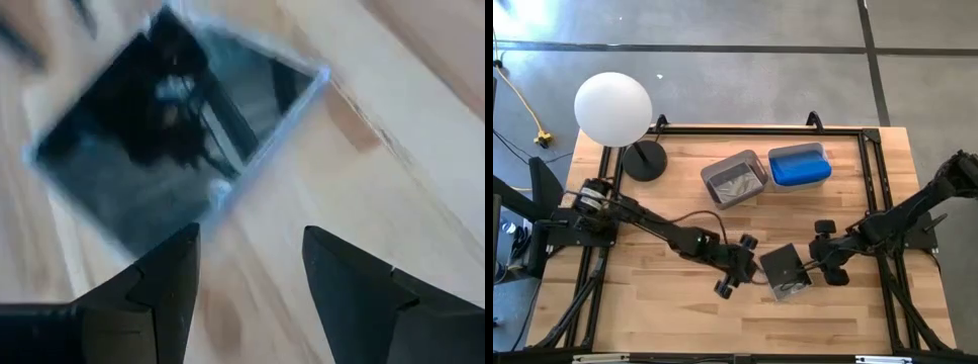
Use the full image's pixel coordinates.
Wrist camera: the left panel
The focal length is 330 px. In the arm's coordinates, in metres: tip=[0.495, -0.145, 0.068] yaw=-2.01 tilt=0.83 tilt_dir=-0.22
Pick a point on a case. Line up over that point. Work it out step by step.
Case: at (176, 131)
Spot straight below the gripper: (277, 273)
Gap right in the image ≈ -0.054 m
Gap up in the image ≈ 0.085 m
Image right, in the arm's axes = (cos(yaw), sin(yaw)) = (cos(-2.01), sin(-2.01)) = (-0.425, -0.905)
Image up, in the arm's axes = (-sin(yaw), cos(yaw)) = (0.905, -0.425)
Move = gap right × image right + gap up × image up = -0.054 × (-0.425, -0.905) + 0.085 × (0.905, -0.425) = (0.100, 0.013) m
New position = tip + move = (0.495, -0.145) + (0.100, 0.013) = (0.595, -0.132) m
Distance to move = √(0.100² + 0.013²) = 0.101 m
Lined up before the move (within 0.02 m)? 0.101 ≥ 0.02, so no
